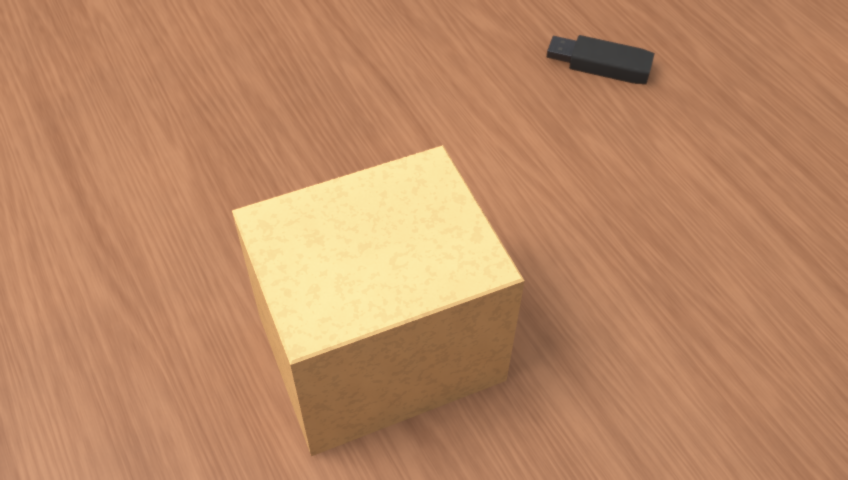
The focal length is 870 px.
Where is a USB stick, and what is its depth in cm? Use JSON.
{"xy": [603, 58], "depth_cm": 41.1}
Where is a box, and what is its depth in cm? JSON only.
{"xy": [380, 295], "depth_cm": 26.1}
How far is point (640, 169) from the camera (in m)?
0.38
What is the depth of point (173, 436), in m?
0.30
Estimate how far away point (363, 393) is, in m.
0.28
